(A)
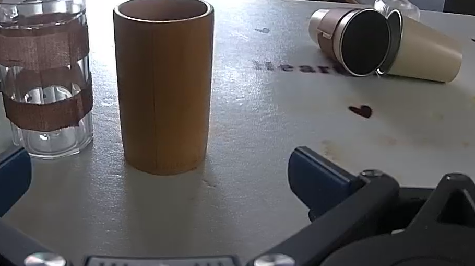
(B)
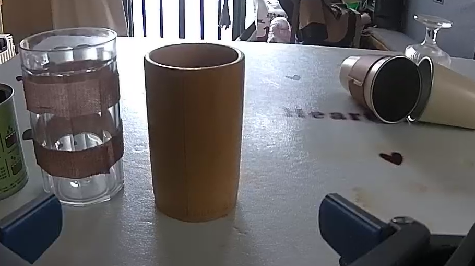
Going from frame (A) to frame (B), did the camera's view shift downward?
no
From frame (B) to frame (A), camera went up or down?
down
